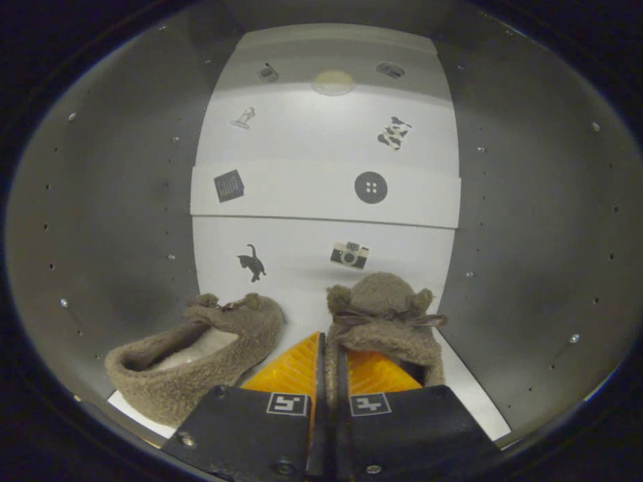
Distance of the point at <313, 345> from camera < 3.7 inches? Reply YES or NO.
NO

For my depth test, please say which of the white cabinet floor at <295, 309> and the point at <487, 190> is the farther object.
white cabinet floor at <295, 309>

How far away does the point at <324, 223> sit from the point where this was shot, in inches? Leave out the unit.
10.2

Camera-to-point at <279, 133> range, in inches? Leave out the unit.
9.8

what depth is the point at <413, 128> at
Measure in inches. Leave out the unit.
9.4

I'd like the distance from the camera to the point at <230, 299>. Measure in inches. Leave out the unit.
11.3

How far from the point at <487, 190> is the white cabinet floor at <295, 309>, in inches? Leave out the unit.
11.1

What distance is the point at <206, 278> from the camera at, in inches? Leave out the unit.
11.2

